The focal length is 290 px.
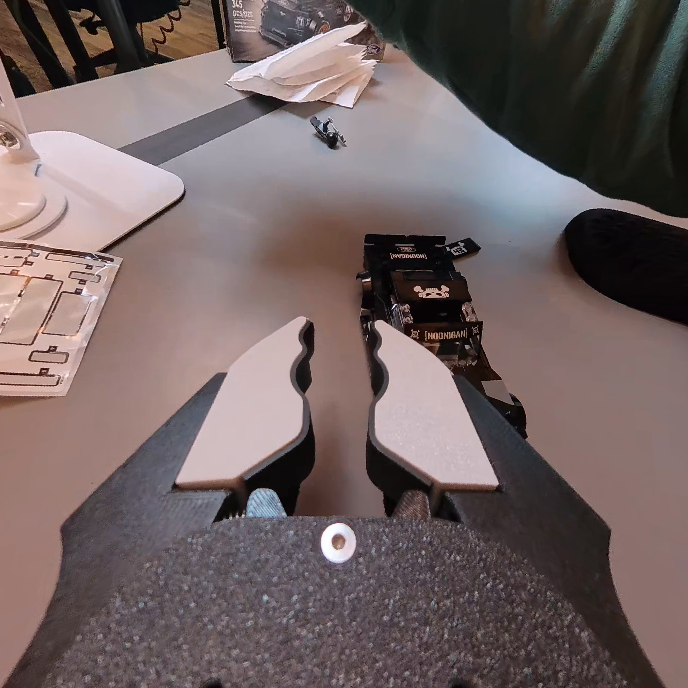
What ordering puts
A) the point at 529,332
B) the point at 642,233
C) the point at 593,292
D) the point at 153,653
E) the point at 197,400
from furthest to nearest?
1. the point at 642,233
2. the point at 593,292
3. the point at 529,332
4. the point at 197,400
5. the point at 153,653

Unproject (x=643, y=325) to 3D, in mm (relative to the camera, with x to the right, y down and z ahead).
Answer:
(251, -15, 242)

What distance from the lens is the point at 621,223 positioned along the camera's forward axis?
28.5 cm

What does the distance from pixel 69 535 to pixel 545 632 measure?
0.561 feet

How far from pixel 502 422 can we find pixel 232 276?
7.90 inches

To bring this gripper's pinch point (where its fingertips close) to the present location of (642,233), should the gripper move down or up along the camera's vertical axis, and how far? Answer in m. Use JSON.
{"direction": "up", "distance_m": 0.097}

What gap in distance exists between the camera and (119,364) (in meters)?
0.17

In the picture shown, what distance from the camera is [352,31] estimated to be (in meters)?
0.36

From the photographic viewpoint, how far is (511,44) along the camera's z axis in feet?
0.67

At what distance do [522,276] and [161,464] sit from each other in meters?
0.29

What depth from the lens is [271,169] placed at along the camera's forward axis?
0.30m

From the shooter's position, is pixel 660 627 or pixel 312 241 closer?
pixel 660 627

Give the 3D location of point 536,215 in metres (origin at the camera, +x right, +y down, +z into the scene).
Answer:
(0.208, -0.139, 0.312)

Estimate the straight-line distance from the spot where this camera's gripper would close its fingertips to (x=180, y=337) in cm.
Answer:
11.1

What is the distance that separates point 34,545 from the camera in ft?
0.41

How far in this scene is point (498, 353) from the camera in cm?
20.8

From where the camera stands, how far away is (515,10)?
0.19 metres

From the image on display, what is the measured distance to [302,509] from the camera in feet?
0.47

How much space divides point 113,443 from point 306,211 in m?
0.23

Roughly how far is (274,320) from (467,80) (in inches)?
9.44

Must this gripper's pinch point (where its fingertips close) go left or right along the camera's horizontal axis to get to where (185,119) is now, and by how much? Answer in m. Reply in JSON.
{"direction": "left", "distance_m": 0.181}

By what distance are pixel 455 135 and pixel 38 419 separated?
513 mm

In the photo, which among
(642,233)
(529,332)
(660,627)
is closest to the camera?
(660,627)

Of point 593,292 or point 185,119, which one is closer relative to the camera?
point 593,292

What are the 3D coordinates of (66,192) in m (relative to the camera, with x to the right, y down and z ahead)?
(-0.227, -0.123, 0.236)

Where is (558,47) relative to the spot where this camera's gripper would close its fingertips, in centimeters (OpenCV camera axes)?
(15.8, -20.7, 6.7)

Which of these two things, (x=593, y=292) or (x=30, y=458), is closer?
(x=30, y=458)
